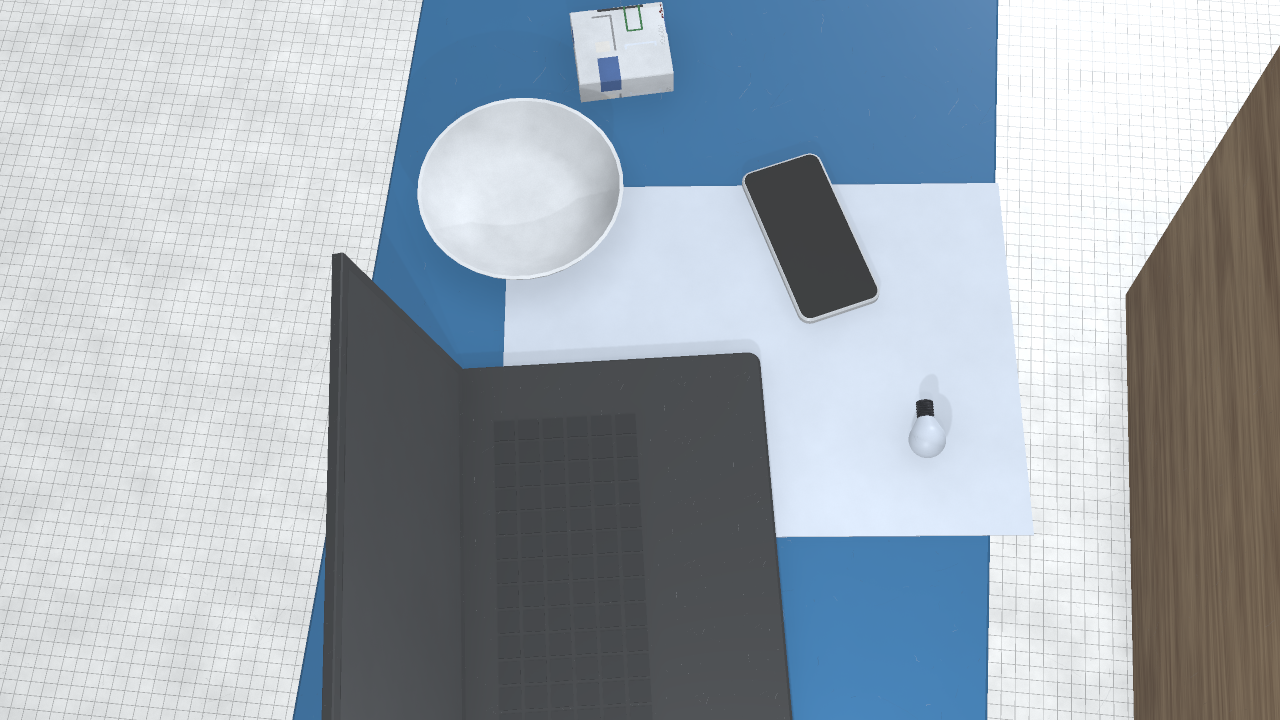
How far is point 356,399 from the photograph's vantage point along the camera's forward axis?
41.74 inches

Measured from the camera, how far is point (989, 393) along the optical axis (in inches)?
49.96

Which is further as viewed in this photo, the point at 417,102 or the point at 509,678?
the point at 417,102

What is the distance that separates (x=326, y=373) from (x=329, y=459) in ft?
3.774

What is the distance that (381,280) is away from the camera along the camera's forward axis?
131.9 cm

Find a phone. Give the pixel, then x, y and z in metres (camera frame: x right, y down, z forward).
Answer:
(810, 238), at (0.140, -0.100, 1.316)

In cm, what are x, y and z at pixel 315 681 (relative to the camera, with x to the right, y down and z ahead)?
(-24.2, 24.0, 119.1)

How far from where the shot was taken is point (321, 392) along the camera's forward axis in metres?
2.138

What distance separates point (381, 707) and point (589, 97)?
1.910 ft

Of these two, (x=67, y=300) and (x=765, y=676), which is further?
(x=67, y=300)

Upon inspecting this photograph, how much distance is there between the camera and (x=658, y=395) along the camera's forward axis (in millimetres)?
1260

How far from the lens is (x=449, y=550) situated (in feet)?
3.883

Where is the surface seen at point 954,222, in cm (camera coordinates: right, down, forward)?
(26.1, -11.4, 132.8)

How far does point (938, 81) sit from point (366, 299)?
0.564 metres

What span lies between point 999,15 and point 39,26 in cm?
142.0

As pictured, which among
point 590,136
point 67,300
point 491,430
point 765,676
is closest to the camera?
point 765,676

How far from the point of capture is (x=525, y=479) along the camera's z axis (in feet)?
4.050

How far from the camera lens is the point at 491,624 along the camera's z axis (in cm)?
119.2

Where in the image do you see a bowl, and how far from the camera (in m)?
(520, 188), 1.343 m
